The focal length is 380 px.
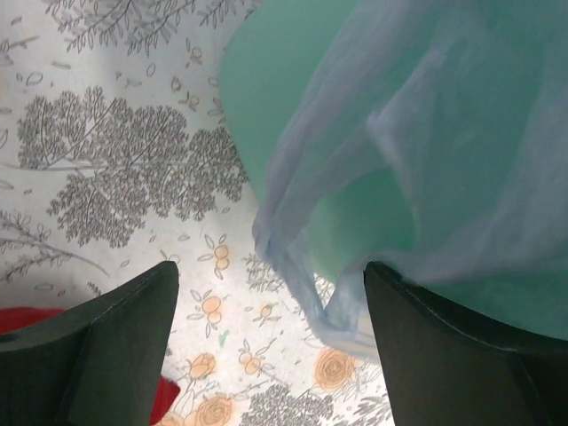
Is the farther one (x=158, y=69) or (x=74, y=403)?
(x=158, y=69)

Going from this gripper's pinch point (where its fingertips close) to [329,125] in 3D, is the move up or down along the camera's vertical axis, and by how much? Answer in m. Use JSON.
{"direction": "up", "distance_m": 0.051}

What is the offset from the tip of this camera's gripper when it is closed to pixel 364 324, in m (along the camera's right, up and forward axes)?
(0.038, -0.027, 0.013)

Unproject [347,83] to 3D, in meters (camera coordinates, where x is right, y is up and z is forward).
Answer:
(0.021, 0.043, 0.128)

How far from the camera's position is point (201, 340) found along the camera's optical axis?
0.842 ft

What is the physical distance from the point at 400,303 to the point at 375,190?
0.043 m

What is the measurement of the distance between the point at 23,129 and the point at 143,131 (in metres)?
0.060

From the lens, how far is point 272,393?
29.0 centimetres

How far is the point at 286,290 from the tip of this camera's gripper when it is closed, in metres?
0.139

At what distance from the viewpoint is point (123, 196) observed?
0.222m

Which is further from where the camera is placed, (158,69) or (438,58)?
(158,69)

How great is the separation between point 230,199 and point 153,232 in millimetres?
53

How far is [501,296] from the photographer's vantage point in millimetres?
111

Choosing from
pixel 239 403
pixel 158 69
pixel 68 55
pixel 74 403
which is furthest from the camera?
pixel 239 403

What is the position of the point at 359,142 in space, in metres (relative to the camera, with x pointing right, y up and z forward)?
(0.026, 0.024, 0.131)

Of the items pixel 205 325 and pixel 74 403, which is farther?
pixel 205 325

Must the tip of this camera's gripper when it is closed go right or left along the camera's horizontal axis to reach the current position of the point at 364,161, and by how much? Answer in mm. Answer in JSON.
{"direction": "right", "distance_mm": 32}

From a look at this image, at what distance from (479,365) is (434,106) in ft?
0.245

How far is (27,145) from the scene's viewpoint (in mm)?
197

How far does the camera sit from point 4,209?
0.641 ft

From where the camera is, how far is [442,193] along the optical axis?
118 mm

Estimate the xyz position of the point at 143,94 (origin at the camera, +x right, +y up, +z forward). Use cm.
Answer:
(-8.2, 6.9, 22.0)

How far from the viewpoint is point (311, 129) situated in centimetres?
13.8

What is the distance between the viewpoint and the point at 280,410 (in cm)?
29.6

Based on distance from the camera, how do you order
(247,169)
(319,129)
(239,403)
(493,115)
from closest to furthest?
(493,115)
(319,129)
(247,169)
(239,403)

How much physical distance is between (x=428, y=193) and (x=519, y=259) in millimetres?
31

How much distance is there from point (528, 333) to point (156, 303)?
0.327 feet
